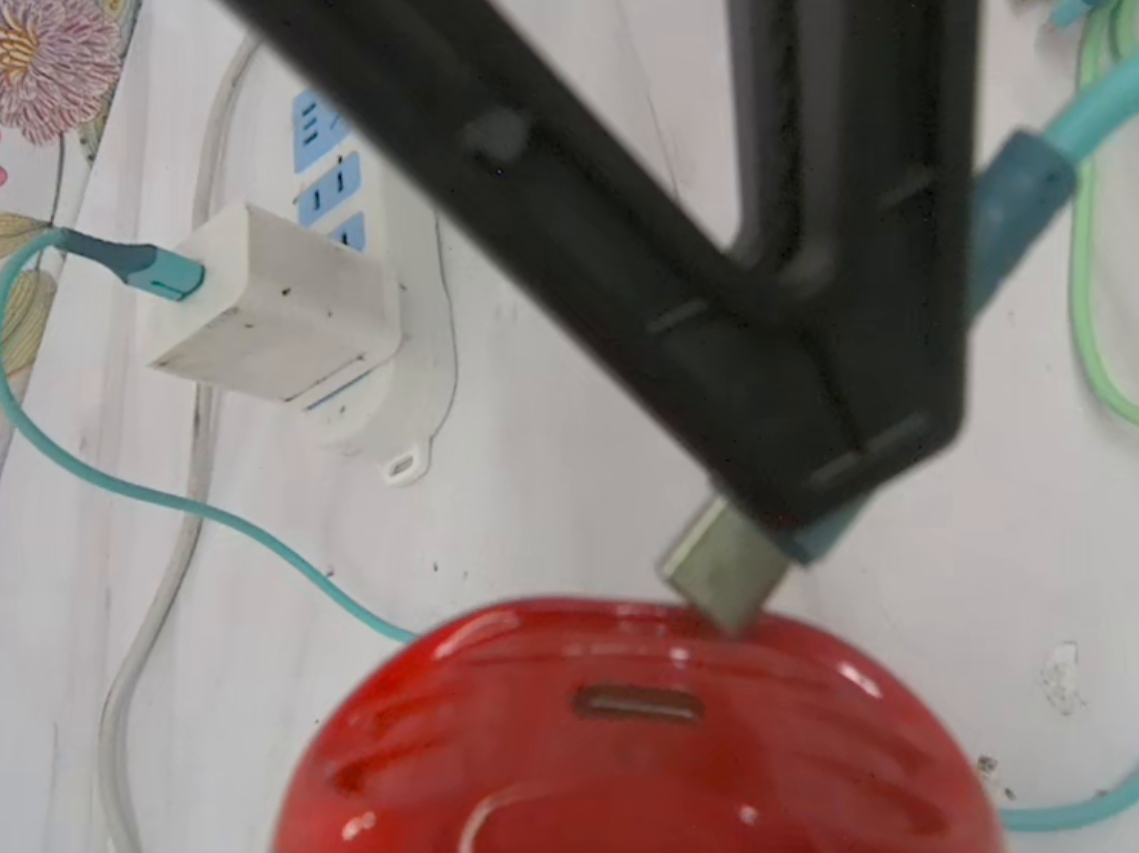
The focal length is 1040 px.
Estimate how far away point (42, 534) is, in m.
0.486
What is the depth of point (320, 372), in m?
0.316
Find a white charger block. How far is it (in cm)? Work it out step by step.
Location: (283, 321)
Endpoints: (244, 393), (306, 231)
Size in the image = sqrt((306 - 244)^2 + (393 - 231)^2) = 173 px
Actual size ≈ 5.3 cm
Distance = focal length * actual size / size in the image = 1040 * 5.3 / 173 = 31.9 cm
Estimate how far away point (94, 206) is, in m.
0.538
